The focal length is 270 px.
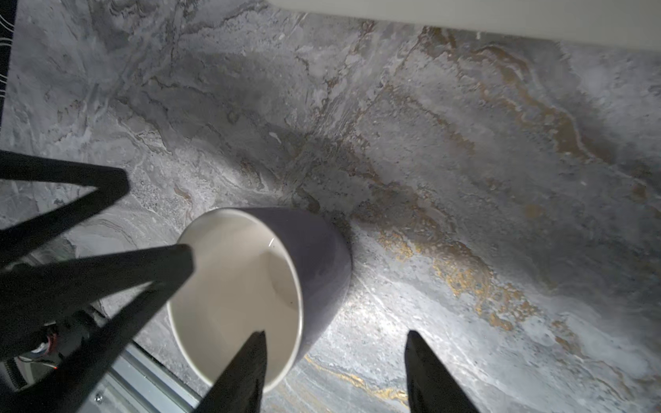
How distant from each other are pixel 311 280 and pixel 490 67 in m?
0.161

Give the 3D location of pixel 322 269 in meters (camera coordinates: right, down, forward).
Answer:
(-0.004, 0.033, 0.150)

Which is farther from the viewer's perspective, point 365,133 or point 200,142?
point 200,142

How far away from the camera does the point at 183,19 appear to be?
10.42 inches

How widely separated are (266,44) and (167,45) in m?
0.127

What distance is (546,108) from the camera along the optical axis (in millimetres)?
150

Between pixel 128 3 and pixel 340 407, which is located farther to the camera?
pixel 128 3

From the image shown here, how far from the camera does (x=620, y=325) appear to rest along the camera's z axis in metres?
0.140

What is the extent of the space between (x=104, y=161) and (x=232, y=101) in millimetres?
201

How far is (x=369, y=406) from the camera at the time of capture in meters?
0.196

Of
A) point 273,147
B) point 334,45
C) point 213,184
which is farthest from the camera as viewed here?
point 213,184

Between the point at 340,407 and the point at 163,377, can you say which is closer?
the point at 340,407

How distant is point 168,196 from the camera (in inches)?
10.93

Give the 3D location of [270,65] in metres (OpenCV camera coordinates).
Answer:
(-0.052, -0.113, 0.225)

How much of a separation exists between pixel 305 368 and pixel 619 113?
25.3 centimetres

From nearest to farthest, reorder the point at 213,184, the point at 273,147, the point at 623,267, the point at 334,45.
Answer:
the point at 623,267 → the point at 334,45 → the point at 273,147 → the point at 213,184

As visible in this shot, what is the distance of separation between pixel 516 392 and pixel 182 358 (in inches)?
11.10

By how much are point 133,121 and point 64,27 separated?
20.1 cm

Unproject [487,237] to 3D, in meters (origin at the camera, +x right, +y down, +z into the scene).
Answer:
(0.097, 0.018, 0.164)

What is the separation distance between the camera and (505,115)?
0.158m

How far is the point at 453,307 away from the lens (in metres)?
0.173

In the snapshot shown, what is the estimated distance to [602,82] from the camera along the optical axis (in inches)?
5.51

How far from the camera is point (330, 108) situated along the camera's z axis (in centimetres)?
20.4
